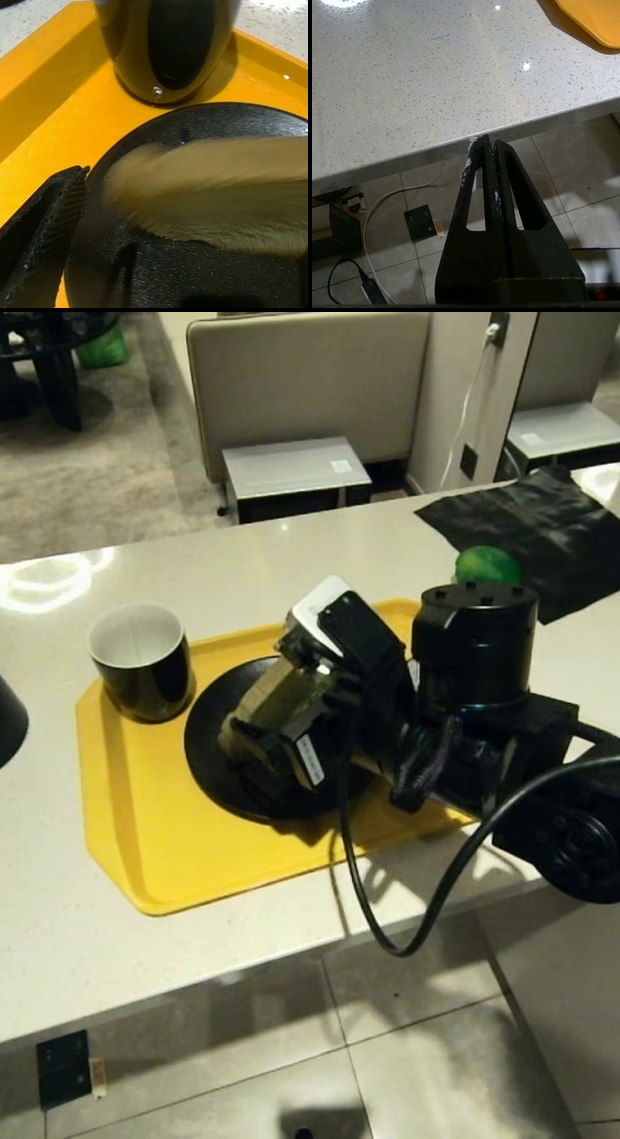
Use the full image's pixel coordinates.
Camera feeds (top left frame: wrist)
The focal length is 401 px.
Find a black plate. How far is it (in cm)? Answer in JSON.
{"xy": [189, 119], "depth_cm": 25.8}
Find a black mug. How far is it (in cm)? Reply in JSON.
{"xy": [167, 36], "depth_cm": 22.0}
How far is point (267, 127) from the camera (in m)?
0.260
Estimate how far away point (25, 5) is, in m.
0.322
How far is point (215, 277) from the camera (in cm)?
22.7
